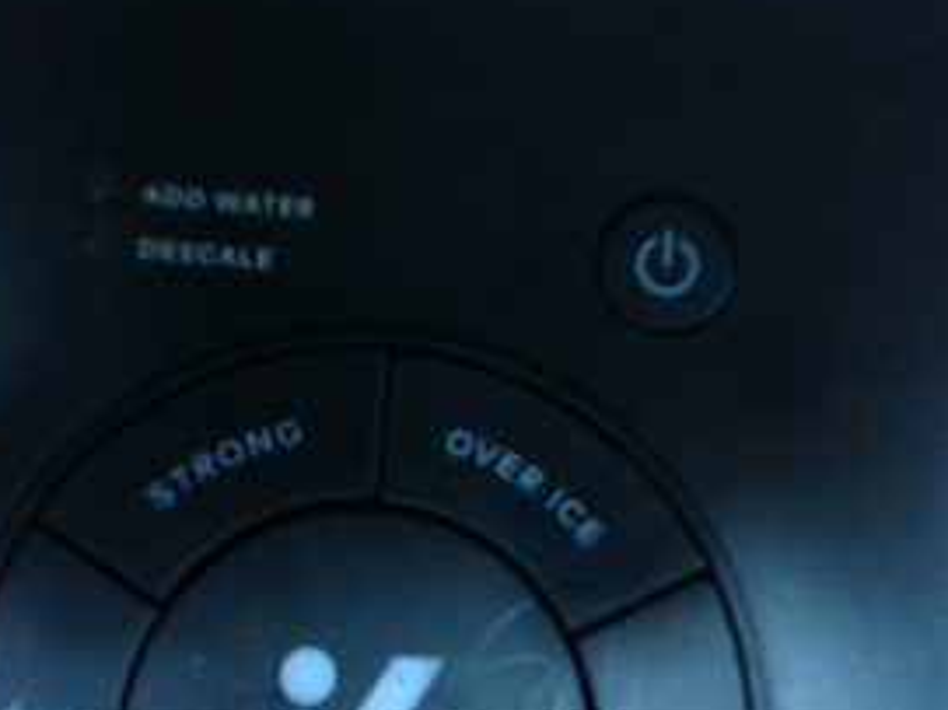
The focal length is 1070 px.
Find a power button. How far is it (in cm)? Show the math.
Position in the image: (666, 253)
Opposite edges: (603, 265), (732, 265)
Size in the image = 732 - 603 = 129 px
Physical size ≈ 1.1 cm
Depth = focal length * physical size / size in the image = 1070 * 1.1 / 129 = 9.1 cm
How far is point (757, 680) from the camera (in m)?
0.091
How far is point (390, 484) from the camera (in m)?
0.091
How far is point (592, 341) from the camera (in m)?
0.093
